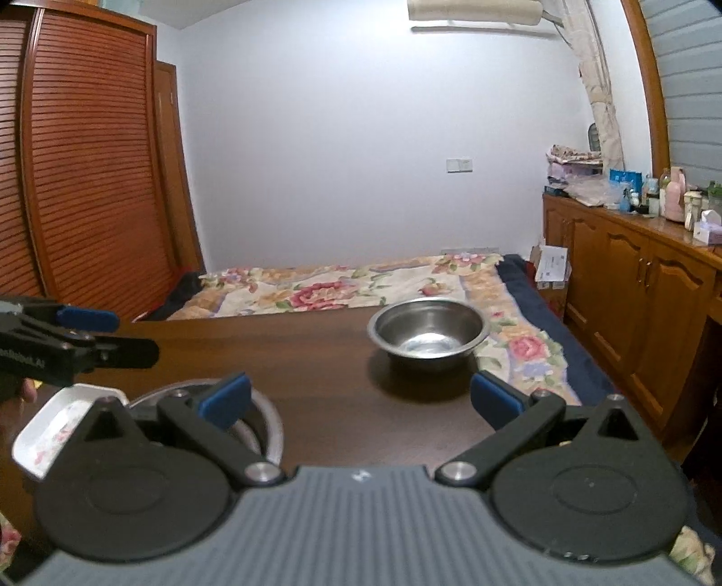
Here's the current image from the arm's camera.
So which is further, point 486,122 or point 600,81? point 486,122
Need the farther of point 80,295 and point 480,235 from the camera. point 480,235
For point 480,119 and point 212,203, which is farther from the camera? point 212,203
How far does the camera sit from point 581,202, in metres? 1.5 m
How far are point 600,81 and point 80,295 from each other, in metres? 2.7 m
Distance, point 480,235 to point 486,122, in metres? 0.8 m
